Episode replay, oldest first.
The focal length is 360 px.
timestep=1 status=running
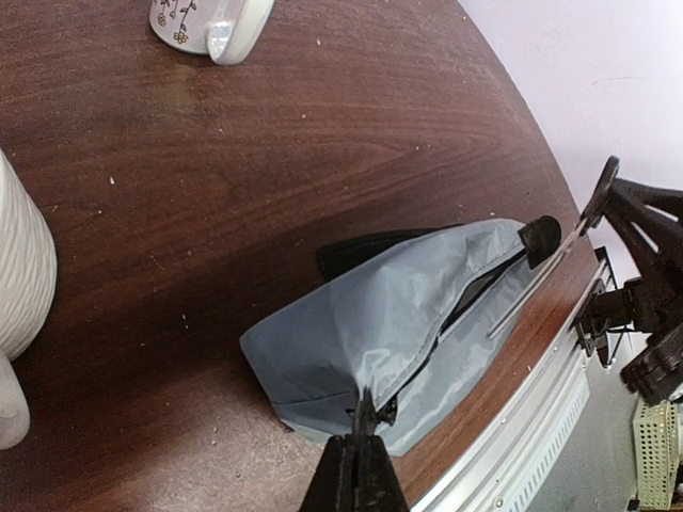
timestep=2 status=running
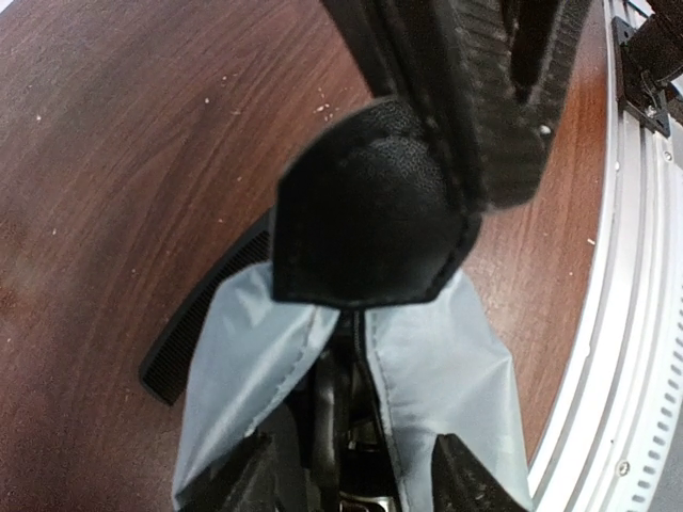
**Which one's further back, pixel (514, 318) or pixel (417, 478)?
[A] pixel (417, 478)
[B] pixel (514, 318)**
B

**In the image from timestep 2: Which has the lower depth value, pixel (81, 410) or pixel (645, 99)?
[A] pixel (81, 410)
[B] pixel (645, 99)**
A

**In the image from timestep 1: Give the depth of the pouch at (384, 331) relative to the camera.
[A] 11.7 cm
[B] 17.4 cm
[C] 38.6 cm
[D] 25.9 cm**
A

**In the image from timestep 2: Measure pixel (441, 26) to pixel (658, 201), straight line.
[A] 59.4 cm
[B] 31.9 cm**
B

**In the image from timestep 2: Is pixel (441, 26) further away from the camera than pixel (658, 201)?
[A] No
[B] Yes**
A

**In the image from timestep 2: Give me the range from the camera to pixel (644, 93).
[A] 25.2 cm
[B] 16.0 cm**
A

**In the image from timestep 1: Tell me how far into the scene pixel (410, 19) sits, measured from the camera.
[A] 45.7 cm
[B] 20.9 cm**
A

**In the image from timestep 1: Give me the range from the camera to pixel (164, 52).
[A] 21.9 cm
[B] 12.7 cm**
A

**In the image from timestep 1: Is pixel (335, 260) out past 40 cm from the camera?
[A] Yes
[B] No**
B

